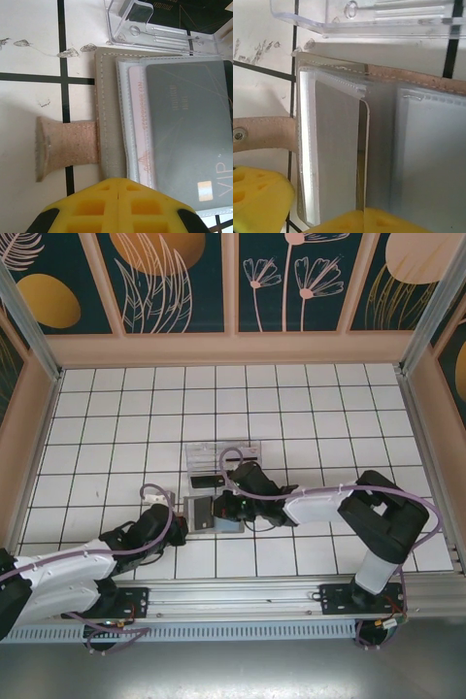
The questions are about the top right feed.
Q1. Please report the distance between the lens and the spot at x=276, y=213.
A1. Approx. 151 mm.

Q2. How much further from the lens than the spot at x=414, y=178 is the spot at x=290, y=13?
A2. Approx. 58 mm.

Q3. What's the distance to the small shiny metal snap seen at x=238, y=135 from the camera position?
A3. Approx. 157 mm.

